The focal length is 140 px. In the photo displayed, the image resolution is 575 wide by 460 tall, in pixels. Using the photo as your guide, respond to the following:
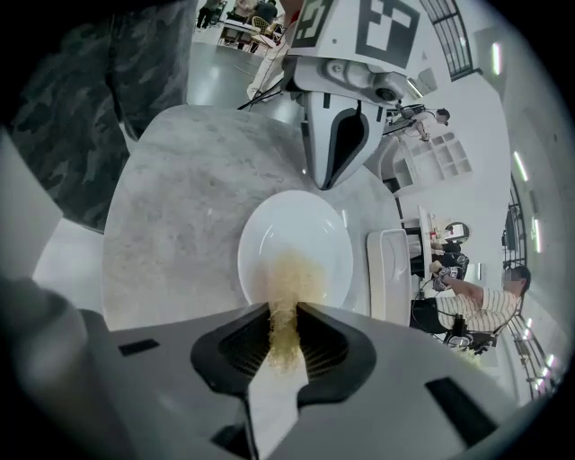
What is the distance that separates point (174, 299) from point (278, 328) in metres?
0.084

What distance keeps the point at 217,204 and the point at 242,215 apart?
2.4 cm

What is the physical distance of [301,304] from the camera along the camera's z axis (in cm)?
10.3

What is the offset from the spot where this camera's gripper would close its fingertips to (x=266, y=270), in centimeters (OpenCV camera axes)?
(-1.2, -1.9, 1.3)

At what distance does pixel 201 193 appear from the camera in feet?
0.355

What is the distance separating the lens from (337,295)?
156 mm

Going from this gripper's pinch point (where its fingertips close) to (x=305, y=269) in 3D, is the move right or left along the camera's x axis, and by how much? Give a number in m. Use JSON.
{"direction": "right", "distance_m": 0.025}

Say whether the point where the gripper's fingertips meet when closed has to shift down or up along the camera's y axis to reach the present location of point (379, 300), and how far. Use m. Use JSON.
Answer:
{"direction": "down", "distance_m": 0.064}

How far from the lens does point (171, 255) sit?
0.088 m

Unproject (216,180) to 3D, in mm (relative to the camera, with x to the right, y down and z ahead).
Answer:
(-67, -51, 117)

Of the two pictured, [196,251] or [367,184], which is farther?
[367,184]

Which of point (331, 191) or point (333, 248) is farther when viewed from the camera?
point (331, 191)

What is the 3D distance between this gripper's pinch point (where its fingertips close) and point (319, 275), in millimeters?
51

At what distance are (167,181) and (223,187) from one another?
0.171 feet

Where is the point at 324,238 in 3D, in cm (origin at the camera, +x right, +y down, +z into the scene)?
(4.7, 0.7, 16.7)

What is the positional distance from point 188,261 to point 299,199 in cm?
12.7

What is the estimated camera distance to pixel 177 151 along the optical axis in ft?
0.328

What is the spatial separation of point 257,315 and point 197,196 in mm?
109

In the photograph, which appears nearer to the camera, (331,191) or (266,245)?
(266,245)

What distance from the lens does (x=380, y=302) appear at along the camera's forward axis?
0.194m

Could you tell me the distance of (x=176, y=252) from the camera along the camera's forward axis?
0.297 ft

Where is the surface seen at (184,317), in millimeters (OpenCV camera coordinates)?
(-81, 67, 83)

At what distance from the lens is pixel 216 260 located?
0.348ft

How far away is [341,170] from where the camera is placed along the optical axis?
0.132 metres

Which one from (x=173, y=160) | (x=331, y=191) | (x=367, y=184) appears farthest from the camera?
(x=367, y=184)

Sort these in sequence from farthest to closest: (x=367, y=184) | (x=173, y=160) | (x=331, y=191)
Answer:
(x=367, y=184) → (x=331, y=191) → (x=173, y=160)
